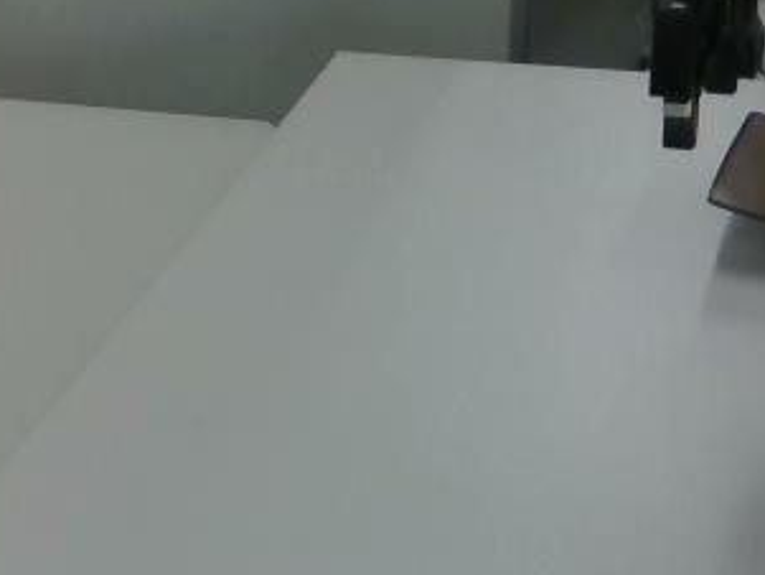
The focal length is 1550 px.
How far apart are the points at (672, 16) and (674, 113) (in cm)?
7.2
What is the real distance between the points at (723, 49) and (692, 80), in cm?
11.1
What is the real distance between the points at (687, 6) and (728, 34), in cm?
12.3
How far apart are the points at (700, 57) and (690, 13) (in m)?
0.045
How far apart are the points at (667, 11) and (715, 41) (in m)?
0.049
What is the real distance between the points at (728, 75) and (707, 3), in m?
0.115
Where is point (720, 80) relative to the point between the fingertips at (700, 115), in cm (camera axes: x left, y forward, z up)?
-2.1, 2.4, 3.1
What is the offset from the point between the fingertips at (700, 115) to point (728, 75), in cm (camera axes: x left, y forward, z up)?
-2.5, 1.8, 3.3
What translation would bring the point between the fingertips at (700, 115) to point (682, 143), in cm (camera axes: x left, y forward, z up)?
2.2, -3.5, -2.7
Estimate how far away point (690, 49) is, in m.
0.988
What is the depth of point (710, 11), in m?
1.008
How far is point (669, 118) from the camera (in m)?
1.038
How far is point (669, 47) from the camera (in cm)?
99.4
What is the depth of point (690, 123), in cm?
104.0
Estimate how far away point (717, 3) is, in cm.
101.4
